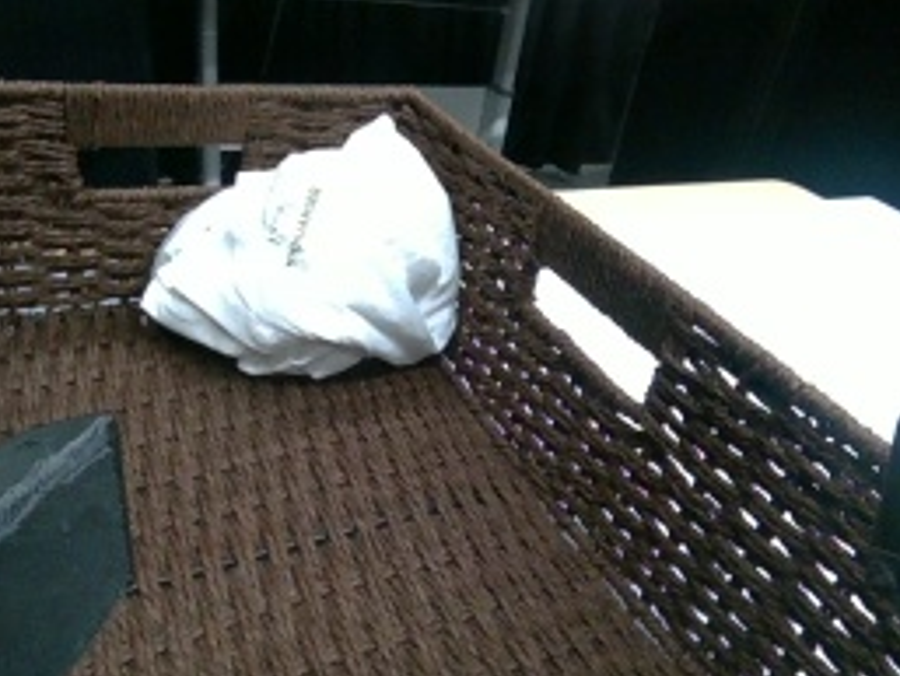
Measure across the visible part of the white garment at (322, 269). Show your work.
Actual span ≈ 14.0 cm
Opposite edges: (175, 330), (451, 217)
Span in pixels = √((451 - 175)² + (330 - 217)²) = 298 px
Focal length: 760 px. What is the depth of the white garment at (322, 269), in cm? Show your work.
Depth = focal length · actual span / span in pixels = 760 · 14.0 / 298 = 35.7 cm
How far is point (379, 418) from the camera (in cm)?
35.7
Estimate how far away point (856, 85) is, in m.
1.142
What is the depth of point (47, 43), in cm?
122.4
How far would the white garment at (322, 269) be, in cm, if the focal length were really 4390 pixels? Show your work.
Depth = focal length · actual span / span in pixels = 4390 · 14.0 / 298 = 206.2 cm
